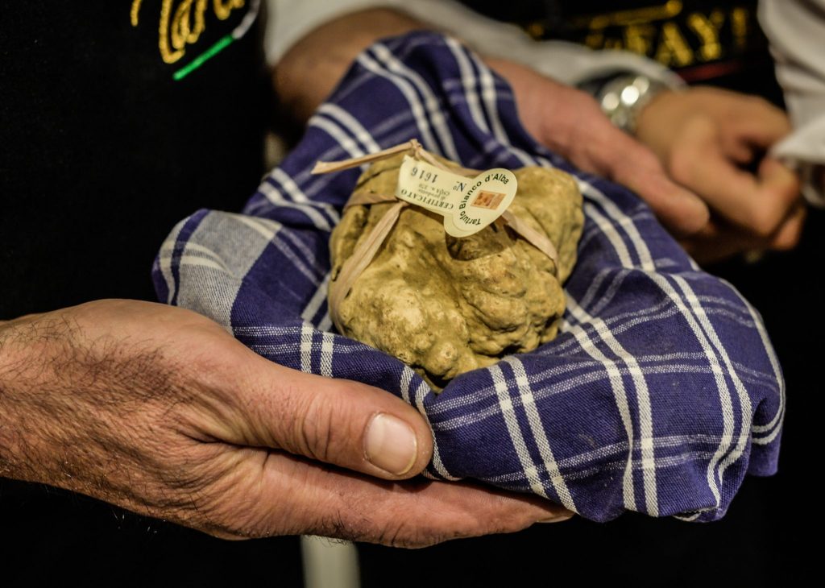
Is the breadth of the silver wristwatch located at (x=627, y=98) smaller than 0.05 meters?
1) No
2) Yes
2)
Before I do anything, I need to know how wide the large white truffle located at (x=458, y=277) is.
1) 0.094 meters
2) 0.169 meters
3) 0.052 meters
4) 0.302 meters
1)
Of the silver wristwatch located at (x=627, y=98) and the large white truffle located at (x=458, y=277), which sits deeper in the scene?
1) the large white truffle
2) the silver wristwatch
2)
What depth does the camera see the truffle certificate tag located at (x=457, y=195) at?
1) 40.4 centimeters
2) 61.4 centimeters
1)
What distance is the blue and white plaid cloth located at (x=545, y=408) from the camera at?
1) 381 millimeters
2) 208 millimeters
1)
